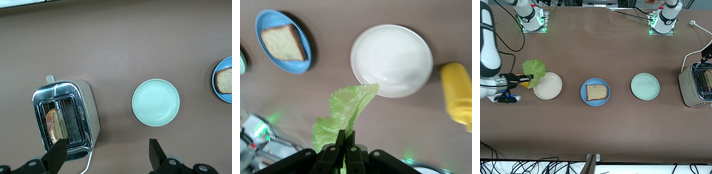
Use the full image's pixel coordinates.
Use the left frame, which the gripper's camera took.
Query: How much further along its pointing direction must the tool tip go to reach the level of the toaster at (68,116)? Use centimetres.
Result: 29.5 centimetres
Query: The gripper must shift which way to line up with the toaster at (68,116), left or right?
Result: left
